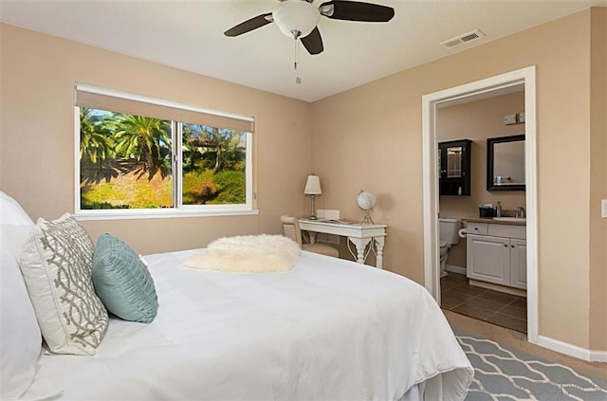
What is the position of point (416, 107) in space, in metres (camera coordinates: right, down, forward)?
(1.14, -0.93, 3.13)

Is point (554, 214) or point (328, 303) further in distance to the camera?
point (554, 214)

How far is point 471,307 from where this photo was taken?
3.18 m

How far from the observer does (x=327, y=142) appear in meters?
4.10

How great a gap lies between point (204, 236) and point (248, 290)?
211 cm

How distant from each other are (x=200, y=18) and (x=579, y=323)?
344cm

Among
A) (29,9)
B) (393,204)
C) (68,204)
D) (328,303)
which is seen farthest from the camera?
(393,204)

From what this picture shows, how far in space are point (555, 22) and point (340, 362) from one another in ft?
9.17

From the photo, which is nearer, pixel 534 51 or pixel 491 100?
pixel 534 51

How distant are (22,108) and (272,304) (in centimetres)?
258

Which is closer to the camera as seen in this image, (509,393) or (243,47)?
(509,393)

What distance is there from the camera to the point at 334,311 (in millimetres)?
1203

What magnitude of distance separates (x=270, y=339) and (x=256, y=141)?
119 inches

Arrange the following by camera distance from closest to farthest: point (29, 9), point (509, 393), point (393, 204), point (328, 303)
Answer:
1. point (328, 303)
2. point (509, 393)
3. point (29, 9)
4. point (393, 204)

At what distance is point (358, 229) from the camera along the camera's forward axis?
317 centimetres

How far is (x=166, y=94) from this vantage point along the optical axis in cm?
309

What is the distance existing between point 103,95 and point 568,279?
4.00m

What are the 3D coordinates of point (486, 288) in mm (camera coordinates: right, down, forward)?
(2226, 1075, 3809)

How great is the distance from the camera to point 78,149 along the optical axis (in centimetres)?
268

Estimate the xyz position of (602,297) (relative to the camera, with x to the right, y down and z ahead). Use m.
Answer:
(2.04, 0.66, 2.13)

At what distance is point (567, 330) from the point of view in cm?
223

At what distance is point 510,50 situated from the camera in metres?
2.50

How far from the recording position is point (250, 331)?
1.02m
